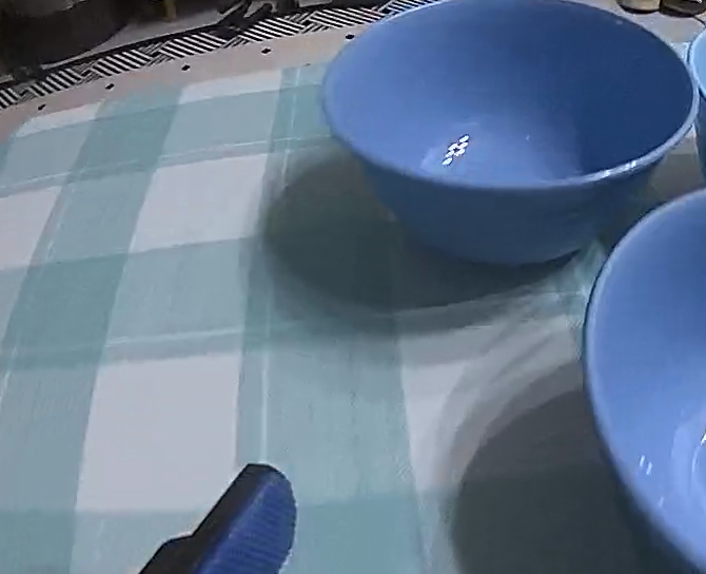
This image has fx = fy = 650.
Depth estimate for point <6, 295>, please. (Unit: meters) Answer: 0.345 m
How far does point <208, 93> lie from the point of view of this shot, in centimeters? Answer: 45.1 cm
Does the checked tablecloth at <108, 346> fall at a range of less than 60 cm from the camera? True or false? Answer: true
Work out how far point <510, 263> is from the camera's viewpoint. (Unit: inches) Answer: 10.9 in
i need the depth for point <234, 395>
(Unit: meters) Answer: 0.280 m
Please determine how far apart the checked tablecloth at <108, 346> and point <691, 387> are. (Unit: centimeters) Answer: 26.9 cm
